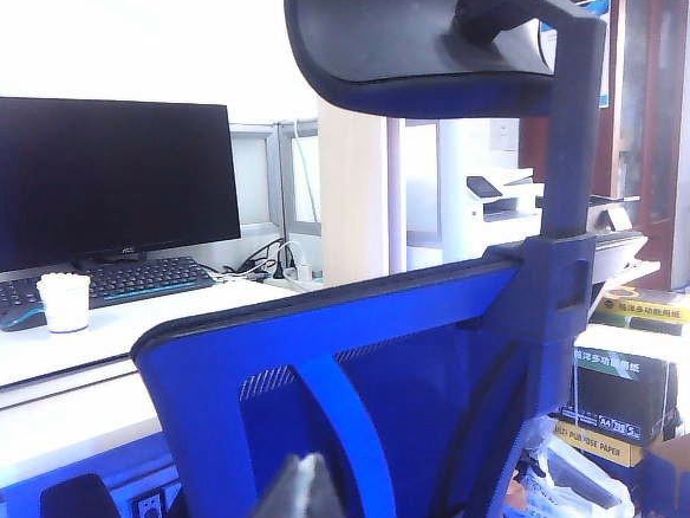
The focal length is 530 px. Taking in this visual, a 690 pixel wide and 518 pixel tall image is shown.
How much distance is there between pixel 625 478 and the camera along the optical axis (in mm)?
1456

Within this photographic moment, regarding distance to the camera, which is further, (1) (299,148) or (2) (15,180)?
(1) (299,148)

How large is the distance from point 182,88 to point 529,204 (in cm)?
92.5

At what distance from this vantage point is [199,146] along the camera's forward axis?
1247 mm

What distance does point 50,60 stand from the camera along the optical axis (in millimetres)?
1123

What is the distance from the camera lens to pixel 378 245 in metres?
1.108

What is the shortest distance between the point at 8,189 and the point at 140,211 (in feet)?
0.796

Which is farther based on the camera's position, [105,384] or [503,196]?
[503,196]

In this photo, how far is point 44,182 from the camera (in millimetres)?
1081

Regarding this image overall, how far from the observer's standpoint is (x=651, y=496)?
4.728 feet

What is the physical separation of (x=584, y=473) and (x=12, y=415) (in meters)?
1.348

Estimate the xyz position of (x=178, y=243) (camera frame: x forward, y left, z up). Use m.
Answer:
(1.248, 0.382, 0.037)

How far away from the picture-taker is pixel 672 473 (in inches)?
54.62

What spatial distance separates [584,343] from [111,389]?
124.4 cm

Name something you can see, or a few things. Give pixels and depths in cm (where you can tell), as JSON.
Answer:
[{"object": "monitor", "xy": [102, 175], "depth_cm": 114.0}, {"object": "white cup", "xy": [63, 302], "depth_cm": 86.8}, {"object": "keyboard", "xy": [125, 280], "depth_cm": 110.6}, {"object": "headrest", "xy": [409, 37]}]

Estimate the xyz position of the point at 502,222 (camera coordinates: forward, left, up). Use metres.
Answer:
(1.211, -0.359, 0.082)

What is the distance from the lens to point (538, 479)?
4.746 ft
